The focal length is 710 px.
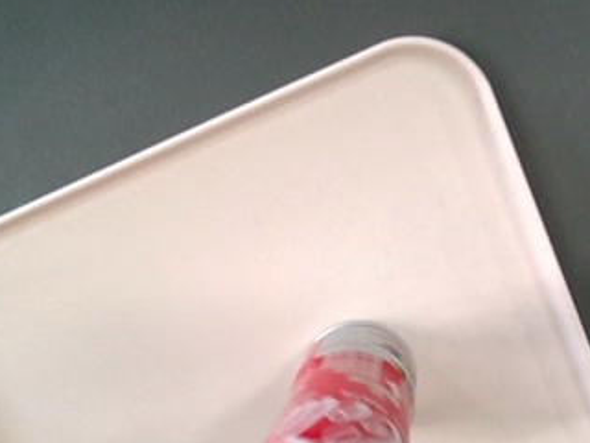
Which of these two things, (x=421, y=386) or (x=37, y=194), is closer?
(x=421, y=386)

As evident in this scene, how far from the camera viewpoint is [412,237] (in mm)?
302

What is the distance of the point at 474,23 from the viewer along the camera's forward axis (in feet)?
0.94

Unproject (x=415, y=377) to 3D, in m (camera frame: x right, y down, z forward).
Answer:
(0.054, 0.069, 0.309)

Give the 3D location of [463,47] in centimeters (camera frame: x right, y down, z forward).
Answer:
(6.9, -7.1, 28.9)

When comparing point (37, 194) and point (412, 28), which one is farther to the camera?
point (37, 194)

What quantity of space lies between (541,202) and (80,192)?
20.1cm

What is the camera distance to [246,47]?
0.31 m

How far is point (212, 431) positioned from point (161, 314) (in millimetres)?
59

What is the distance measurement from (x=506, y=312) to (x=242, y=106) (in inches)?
5.63

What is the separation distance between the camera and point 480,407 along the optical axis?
0.31 metres

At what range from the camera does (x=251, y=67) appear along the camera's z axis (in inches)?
12.08

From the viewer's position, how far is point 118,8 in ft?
1.03

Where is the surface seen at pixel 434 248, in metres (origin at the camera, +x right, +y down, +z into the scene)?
(0.060, 0.012, 0.301)

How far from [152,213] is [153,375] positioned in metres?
0.07

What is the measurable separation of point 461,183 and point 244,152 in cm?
9.3

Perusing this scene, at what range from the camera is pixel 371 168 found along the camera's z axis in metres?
0.30

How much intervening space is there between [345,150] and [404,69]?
0.136ft

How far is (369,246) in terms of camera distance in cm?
30.6

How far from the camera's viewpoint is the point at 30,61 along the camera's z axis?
32.5cm

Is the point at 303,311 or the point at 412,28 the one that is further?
the point at 303,311
